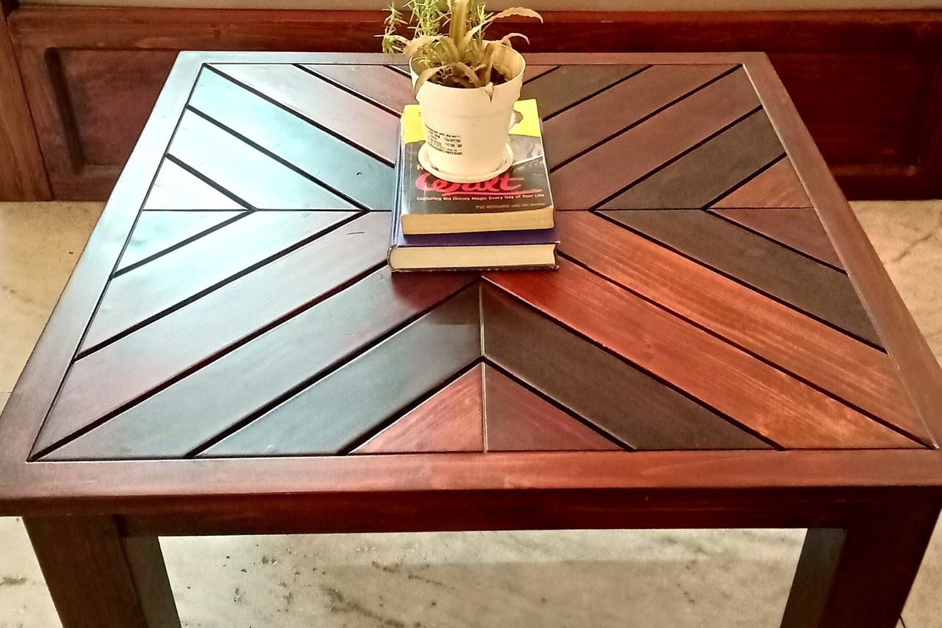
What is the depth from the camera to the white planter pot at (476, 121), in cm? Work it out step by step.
Edge pixels: (495, 43), (494, 175)
Real size parallel to the image plane ≈ 13.8 cm
Size in the image = sqrt((495 - 494)^2 + (175 - 43)^2) = 132 px
Focal length ≈ 1020 px
Distance = focal length * real size / size in the image = 1020 * 13.8 / 132 = 106.6 cm
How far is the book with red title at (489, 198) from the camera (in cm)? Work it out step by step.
Edge pixels: (396, 187), (551, 188)
Real size parallel to the image plane ≈ 16.1 cm
Size in the image = sqrt((551 - 396)^2 + (188 - 187)^2) = 155 px
Distance = focal length * real size / size in the image = 1020 * 16.1 / 155 = 105.9 cm
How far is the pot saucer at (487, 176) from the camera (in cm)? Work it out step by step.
Edge pixels: (418, 162), (513, 162)
Real size parallel to the image plane ≈ 10.3 cm
Size in the image = 513 - 418 = 95 px
Distance = focal length * real size / size in the image = 1020 * 10.3 / 95 = 110.6 cm
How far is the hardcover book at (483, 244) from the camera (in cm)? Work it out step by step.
Edge pixels: (389, 245), (554, 256)
Real size parallel to the image plane ≈ 16.9 cm
Size in the image = sqrt((554 - 389)^2 + (256 - 245)^2) = 165 px
Distance = focal length * real size / size in the image = 1020 * 16.9 / 165 = 104.5 cm
